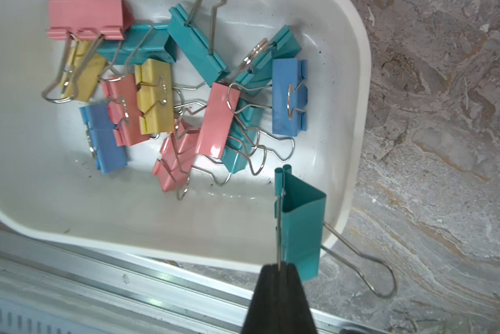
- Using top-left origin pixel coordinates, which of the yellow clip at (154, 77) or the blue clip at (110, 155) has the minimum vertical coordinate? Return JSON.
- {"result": "the yellow clip"}
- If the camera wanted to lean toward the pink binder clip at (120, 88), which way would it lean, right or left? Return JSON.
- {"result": "left"}
